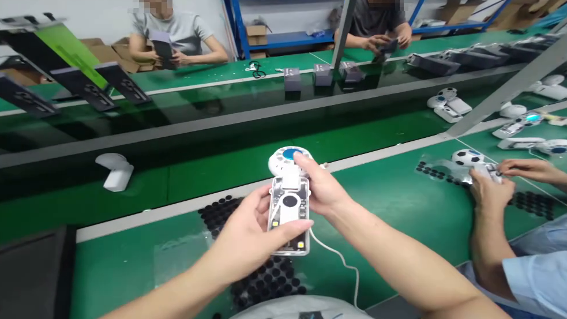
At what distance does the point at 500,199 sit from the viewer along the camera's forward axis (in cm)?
38.6

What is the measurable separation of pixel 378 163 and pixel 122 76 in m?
1.049

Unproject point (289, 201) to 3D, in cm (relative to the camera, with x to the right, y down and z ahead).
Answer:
(0.8, 6.3, 20.3)

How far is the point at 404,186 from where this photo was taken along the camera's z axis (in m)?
0.488

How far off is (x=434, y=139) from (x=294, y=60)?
3.391 ft

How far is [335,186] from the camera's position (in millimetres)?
231

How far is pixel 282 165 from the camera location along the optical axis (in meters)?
0.233

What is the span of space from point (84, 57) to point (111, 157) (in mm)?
871

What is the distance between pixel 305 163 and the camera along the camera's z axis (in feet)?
0.732

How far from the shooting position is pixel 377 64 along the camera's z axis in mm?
1275

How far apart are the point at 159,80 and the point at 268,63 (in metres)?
0.751

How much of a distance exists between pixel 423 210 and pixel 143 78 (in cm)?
173.8

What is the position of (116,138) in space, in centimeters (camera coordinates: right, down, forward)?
(-58.8, -10.1, 66.3)

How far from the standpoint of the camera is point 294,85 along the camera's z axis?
87.3 centimetres

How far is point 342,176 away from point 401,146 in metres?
0.278

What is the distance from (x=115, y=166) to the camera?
0.538 metres

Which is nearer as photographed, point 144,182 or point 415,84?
point 144,182

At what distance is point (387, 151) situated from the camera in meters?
0.592

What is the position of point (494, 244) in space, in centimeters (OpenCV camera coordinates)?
(42.2, 22.6, 33.9)
